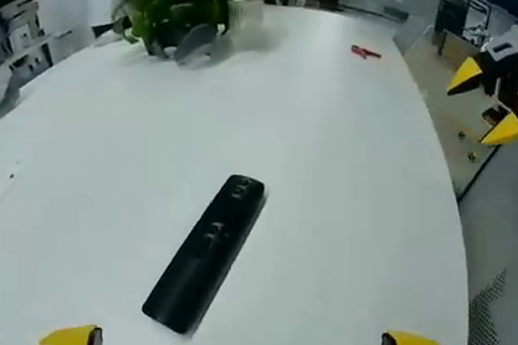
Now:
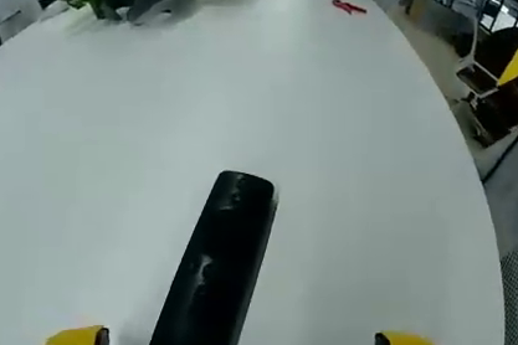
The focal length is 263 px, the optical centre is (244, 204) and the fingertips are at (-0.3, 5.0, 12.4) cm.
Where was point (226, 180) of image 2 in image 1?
[231, 183]
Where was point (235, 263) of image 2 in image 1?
[222, 245]
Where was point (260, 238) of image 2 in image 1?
[245, 226]
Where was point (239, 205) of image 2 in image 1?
[235, 200]
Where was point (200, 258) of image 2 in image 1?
[199, 241]
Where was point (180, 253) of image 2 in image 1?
[184, 239]
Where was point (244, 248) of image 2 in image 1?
[231, 234]
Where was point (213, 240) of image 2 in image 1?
[209, 227]
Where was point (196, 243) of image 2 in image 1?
[197, 231]
